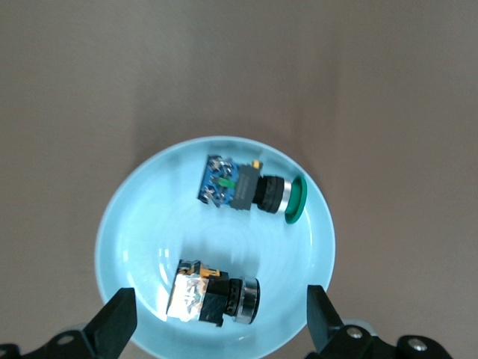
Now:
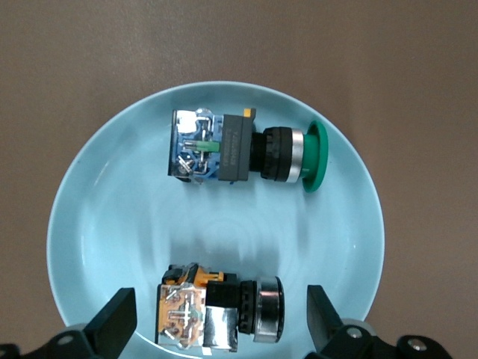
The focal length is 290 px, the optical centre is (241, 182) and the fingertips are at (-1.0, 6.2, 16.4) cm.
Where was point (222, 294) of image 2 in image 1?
[218, 285]
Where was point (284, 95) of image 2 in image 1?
[283, 155]
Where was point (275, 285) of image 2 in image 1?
[255, 284]
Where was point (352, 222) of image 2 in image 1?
[314, 247]
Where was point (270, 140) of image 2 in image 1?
[269, 185]
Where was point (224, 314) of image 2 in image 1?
[217, 299]
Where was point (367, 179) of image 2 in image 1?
[328, 220]
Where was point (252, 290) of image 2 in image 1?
[239, 285]
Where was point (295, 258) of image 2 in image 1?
[270, 266]
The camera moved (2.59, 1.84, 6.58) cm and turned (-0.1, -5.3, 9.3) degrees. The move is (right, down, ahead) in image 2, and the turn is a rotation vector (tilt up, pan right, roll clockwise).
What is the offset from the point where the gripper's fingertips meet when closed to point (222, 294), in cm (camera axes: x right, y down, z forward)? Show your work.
In image 1: (218, 285)
Lens distortion: small
Corrected for the turn = (218, 285) rotated by (0.1, 5.3, -9.3) degrees = (262, 285)
Disparity in x = 262 - 222 = 40 px
Pixels from centre = 262 - 241 = 21 px
Depth = (focal length × move right - pixels from centre × move ahead) / disparity = (290 × 2.59 - 21 × 6.58) / 40 = (751.1 - 138.18) / 40 = 612.92 / 40 = 15.3 cm
Right of the camera = (x - centre x) × depth / focal length = (222 - 241) × 15.3 / 290 = -1.0 cm
Down from the camera = (y - centre y) × depth / focal length = (294 - 182) × 15.3 / 290 = 5.9 cm
From the fingertips = (right, down, depth) - fingertips = (-1.0, 5.9, 15.3) - (-1.0, 6.2, 16.4) = (0.0, -0.3, -1.1) cm
Would closing now pinch that exact spot? yes
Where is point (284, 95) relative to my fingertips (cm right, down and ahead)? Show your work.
In image 1: (283, 155)
Lens distortion: small
Corrected for the turn = (283, 155) rotated by (0.1, 5.3, -9.3) degrees = (306, 145)
Disparity in y = 145 - 95 = 50 px
Pixels from centre = 145 - 182 = -37 px
Depth = (focal length × move down - pixels from centre × move ahead) / disparity = (290 × 1.84 - (-37) × 6.58) / 50 = (533.6 - (-243.46)) / 50 = 777.06 / 50 = 15.5 cm
Right of the camera = (x - centre x) × depth / focal length = (284 - 241) × 15.5 / 290 = 2.3 cm
Down from the camera = (y - centre y) × depth / focal length = (95 - 182) × 15.5 / 290 = -4.7 cm
From the fingertips = (right, down, depth) - fingertips = (2.3, -4.7, 15.5) - (-1.0, 6.2, 16.4) = (3.3, -10.9, -0.9) cm
Would closing now pinch that exact spot? no
